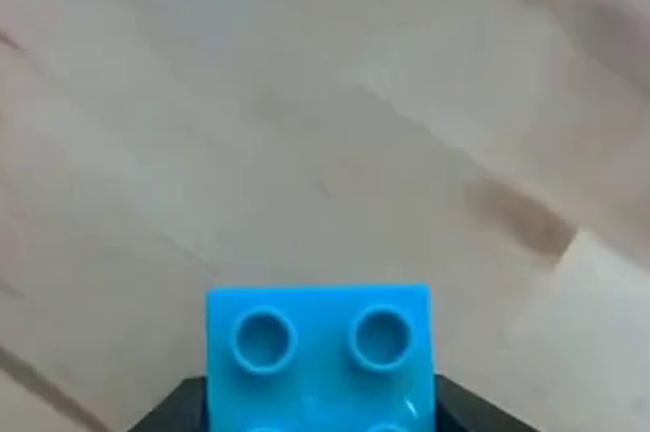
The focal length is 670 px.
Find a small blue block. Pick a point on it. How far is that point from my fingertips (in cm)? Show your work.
Where the fingertips would meet: pixel (327, 419), depth ~ 10.9 cm
Small blue block: pixel (322, 402), depth ~ 9.2 cm
Forward = object depth - fingertip depth = 9.2 - 10.9 = -1.7 cm
Right of the fingertips ~ -0.2 cm
Down from the fingertips ~ -0.5 cm
Total distance = sqrt(forward**2 + right**2 + down**2) = sqrt((-1.7)**2 + (-0.2)**2 + (-0.5)**2) = 1.8 cm
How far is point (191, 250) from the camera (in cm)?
13.2
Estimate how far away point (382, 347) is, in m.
0.094
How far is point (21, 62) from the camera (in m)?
0.134
